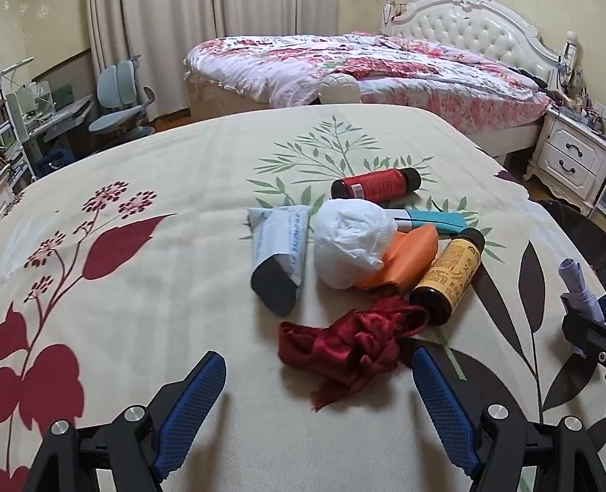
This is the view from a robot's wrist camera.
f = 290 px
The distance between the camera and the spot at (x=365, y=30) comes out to 254.0 centimeters.
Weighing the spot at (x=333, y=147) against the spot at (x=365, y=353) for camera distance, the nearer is the spot at (x=365, y=353).
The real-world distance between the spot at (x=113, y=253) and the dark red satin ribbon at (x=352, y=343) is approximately 18.2 centimeters.
